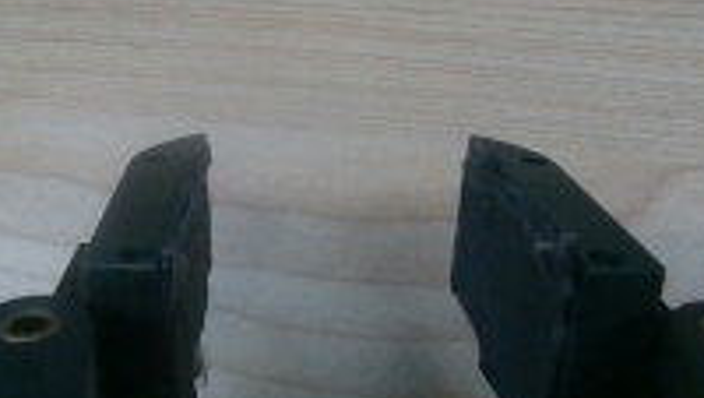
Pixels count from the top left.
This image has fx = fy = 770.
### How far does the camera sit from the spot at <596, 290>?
7.3 cm.

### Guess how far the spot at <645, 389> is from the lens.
7.3 cm.

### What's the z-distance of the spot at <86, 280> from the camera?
7.2 cm.

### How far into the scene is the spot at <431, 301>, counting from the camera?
12.9 cm.

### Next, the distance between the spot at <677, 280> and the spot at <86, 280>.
9.6 cm.

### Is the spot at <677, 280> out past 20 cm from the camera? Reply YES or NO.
NO.

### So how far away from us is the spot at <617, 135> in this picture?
14.5 cm.

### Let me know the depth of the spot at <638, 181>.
14.0 cm.

